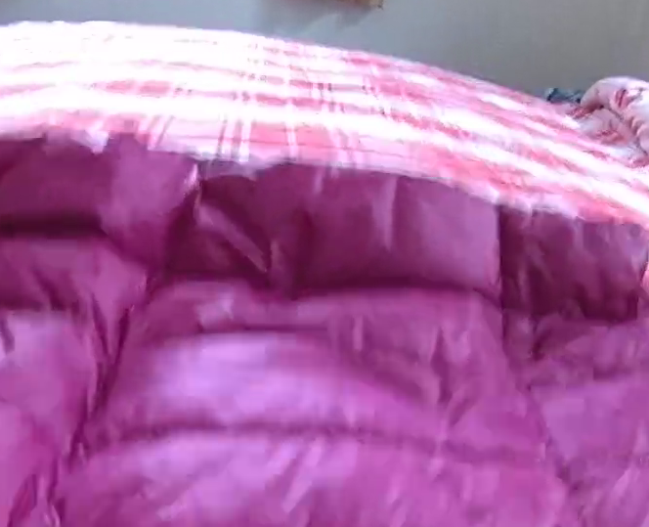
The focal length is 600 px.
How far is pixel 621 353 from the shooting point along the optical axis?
204 millimetres

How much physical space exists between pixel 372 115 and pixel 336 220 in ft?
1.501

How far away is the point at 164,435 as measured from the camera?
13.8 centimetres

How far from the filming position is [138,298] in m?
0.192

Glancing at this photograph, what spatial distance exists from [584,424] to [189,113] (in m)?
0.449

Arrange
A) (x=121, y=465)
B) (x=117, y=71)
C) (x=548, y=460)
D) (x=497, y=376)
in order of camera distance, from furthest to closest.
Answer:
(x=117, y=71)
(x=497, y=376)
(x=548, y=460)
(x=121, y=465)

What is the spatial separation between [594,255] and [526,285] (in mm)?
34

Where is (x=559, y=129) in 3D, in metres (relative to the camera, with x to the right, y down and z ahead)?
(0.406, -0.253, 0.978)

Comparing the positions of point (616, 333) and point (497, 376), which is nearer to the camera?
point (497, 376)

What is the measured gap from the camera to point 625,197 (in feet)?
2.119

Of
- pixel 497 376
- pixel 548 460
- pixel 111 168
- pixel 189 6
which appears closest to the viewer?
pixel 548 460

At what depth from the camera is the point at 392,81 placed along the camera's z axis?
3.136 ft

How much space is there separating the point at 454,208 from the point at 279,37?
2.011m

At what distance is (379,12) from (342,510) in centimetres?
213.7

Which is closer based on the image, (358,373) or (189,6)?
(358,373)

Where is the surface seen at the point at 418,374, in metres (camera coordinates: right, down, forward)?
(0.028, 0.032, 0.172)

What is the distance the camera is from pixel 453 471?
14.0 cm

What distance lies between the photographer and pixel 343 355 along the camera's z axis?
0.574 feet

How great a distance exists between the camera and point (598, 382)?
0.186 m

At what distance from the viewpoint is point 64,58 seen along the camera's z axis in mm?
766

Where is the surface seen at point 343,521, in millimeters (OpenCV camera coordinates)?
(5, 55, 120)

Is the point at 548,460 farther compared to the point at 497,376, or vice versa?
the point at 497,376
